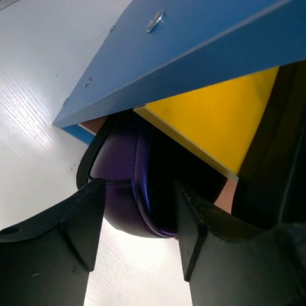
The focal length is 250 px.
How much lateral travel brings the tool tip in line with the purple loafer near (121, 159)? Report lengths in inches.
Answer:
Probably 0.5 in to the left.
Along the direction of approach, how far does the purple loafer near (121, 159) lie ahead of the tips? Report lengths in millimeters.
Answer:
Approximately 19 mm.
